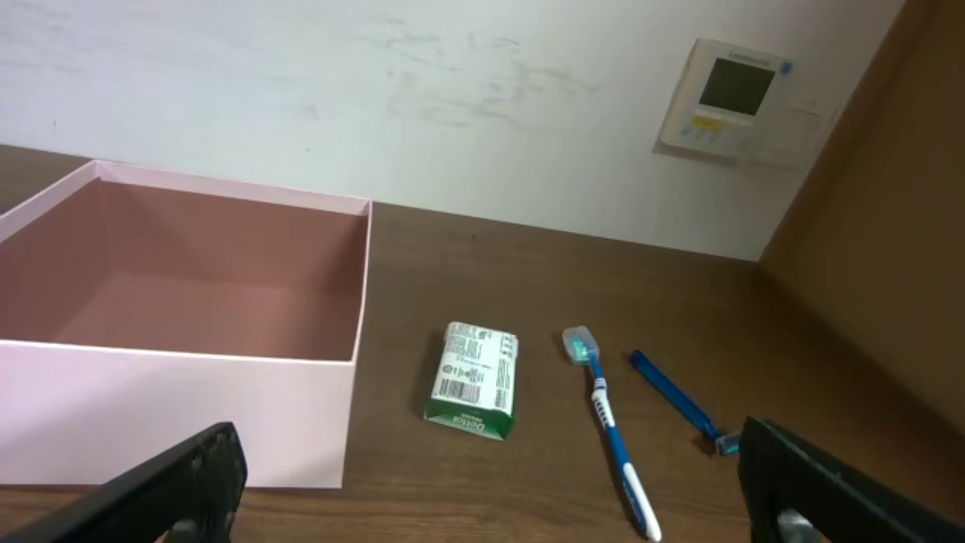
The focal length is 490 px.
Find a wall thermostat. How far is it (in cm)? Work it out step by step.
Position in the image: (729, 100)
Endpoints: (713, 152), (740, 47)
Apparent size = √((740 − 713)² + (152 − 47)²) = 108 px
Real size ≈ 12.3 cm
Depth = focal length × real size ÷ apparent size = 490 × 12.3 ÷ 108 = 55.8 cm
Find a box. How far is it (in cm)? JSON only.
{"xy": [183, 278], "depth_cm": 39.5}
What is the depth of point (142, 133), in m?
0.546
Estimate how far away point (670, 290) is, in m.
0.580
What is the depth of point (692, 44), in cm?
55.7
